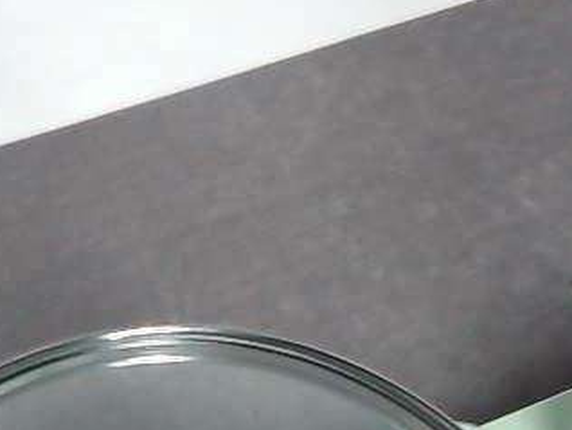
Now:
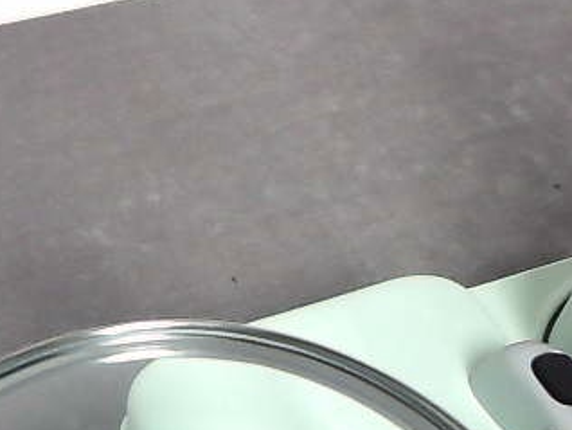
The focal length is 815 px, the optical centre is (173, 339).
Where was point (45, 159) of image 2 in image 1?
[64, 283]
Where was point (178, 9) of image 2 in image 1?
[184, 114]
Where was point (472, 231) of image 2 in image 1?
[491, 336]
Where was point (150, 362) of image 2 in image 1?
out of view
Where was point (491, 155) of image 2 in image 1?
[505, 252]
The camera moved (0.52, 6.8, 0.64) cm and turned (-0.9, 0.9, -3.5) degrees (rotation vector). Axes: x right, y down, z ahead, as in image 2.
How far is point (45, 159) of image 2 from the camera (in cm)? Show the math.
Match in image 1: (64, 283)
Lens distortion: small
Without the rotation = (64, 283) rotated by (0.9, -0.9, 3.5) degrees = (55, 263)
Disparity in y = 263 − 159 = 104 px
Pixels from centre = 263 − 339 = -76 px
Depth = (focal length × move down − pixels from centre × move ahead) ÷ disparity = (815 × 6.8 − (-76) × 0.64) ÷ 104 = (5542 − (-48.64)) ÷ 104 = 5590.64 ÷ 104 = 53.8 cm
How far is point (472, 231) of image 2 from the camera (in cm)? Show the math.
Match in image 1: (491, 336)
Lens distortion: small
Without the rotation = (491, 336) rotated by (0.9, -0.9, 3.5) degrees = (476, 342)
Disparity in y = 342 − 231 = 111 px
Pixels from centre = 342 − 339 = 3 px
Depth = (focal length × move down − pixels from centre × move ahead) ÷ disparity = (815 × 6.8 − 3 × 0.64) ÷ 111 = (5542 − 1.92) ÷ 111 = 5540.08 ÷ 111 = 49.9 cm
